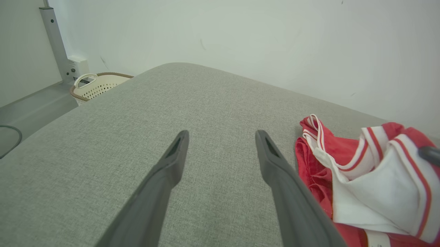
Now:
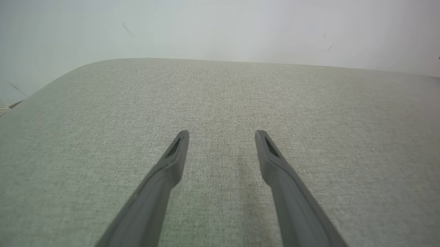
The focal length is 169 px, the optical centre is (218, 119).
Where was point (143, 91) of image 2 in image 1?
[219, 89]
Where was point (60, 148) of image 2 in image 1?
[181, 105]
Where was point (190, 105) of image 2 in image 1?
[247, 104]
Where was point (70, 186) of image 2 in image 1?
[191, 122]
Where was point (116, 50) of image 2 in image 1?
[188, 56]
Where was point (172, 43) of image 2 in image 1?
[229, 61]
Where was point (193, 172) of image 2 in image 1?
[248, 132]
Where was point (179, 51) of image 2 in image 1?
[233, 68]
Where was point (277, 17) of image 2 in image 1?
[314, 60]
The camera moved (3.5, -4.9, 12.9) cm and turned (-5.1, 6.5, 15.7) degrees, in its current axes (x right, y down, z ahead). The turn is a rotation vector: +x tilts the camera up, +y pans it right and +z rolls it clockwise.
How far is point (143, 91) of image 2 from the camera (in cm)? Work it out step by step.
In image 1: (219, 89)
Lens distortion: small
Corrected for the turn = (219, 89) rotated by (5.1, -6.5, -15.7) degrees = (189, 77)
Disparity in x = 189 - 143 = 46 px
Pixels from centre = 189 - 218 = -29 px
Depth = (focal length * move right - pixels from centre * move ahead) / disparity = (169 * 3.5 - (-29) * 12.9) / 46 = (591.5 - (-374.1)) / 46 = 965.6 / 46 = 21.0 cm
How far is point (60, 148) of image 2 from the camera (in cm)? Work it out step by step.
In image 1: (181, 105)
Lens distortion: too large to triangulate
Depth ~ 13.7 cm
